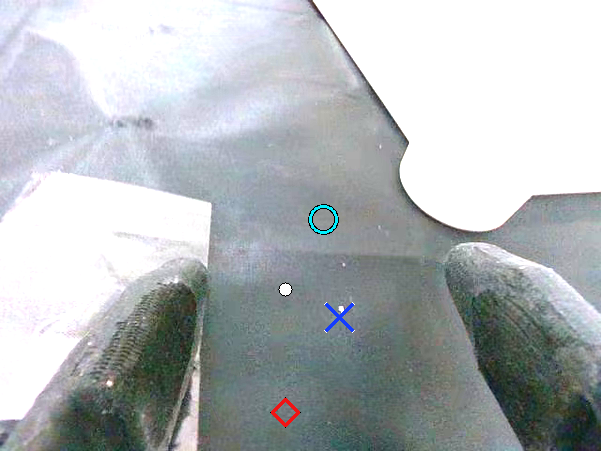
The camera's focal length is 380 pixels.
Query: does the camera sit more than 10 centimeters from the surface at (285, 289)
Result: Yes.
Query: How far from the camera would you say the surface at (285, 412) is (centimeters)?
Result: I'd say 11.7 centimeters.
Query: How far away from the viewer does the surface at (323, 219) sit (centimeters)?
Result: It's roughly 17.7 centimeters from the lens.
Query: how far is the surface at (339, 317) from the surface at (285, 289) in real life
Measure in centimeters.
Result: About 2.3 centimeters.
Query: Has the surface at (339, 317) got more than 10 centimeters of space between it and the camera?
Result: Yes.
